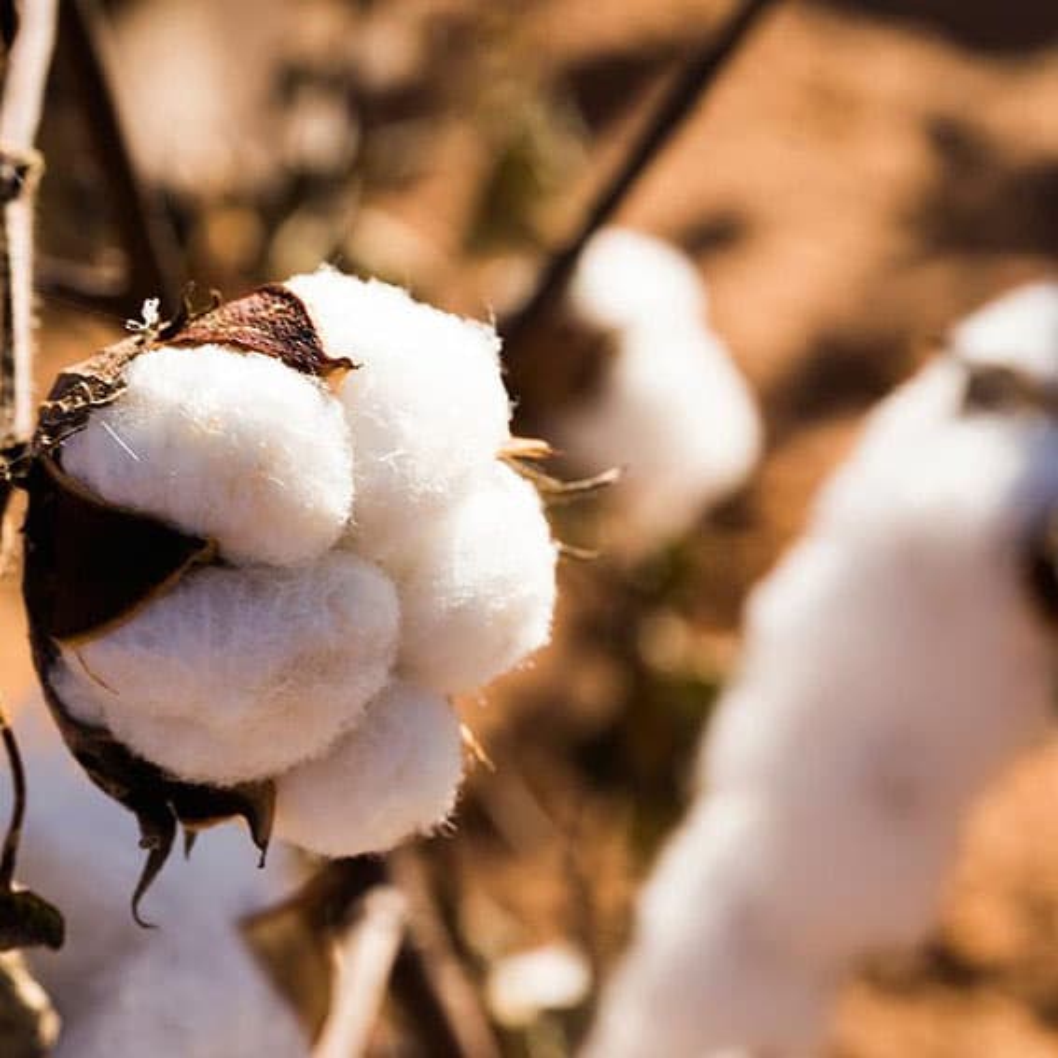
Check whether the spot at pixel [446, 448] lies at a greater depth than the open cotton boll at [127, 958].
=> nope
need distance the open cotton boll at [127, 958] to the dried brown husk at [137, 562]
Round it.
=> 10 cm
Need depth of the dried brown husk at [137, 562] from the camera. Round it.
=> 32 cm
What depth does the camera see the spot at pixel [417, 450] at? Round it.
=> 33 cm
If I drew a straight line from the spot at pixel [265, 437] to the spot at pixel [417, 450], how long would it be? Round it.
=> 2 cm
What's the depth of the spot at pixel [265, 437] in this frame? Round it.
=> 32 cm
